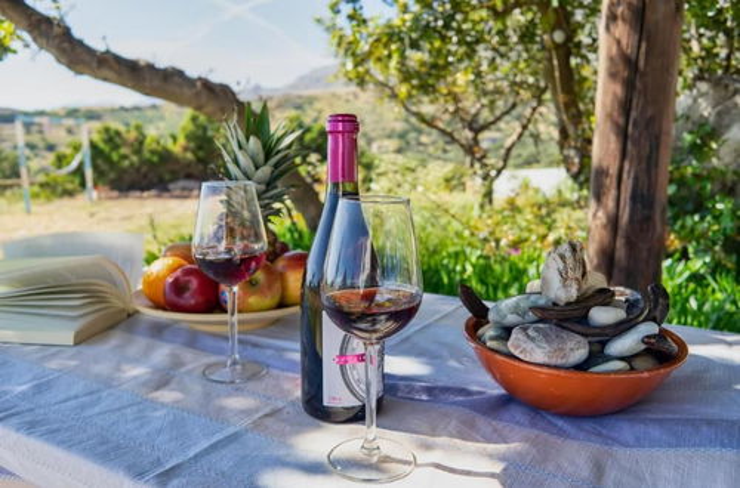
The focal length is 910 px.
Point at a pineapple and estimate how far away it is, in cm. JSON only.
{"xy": [261, 161], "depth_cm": 120.0}
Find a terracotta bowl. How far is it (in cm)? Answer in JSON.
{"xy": [572, 382], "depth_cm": 84.2}
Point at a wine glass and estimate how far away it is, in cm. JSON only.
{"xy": [230, 259], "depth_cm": 97.5}
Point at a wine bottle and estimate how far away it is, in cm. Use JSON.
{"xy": [315, 324], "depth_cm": 90.3}
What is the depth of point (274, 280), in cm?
116.2
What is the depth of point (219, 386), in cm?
97.9
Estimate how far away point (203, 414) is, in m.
0.907
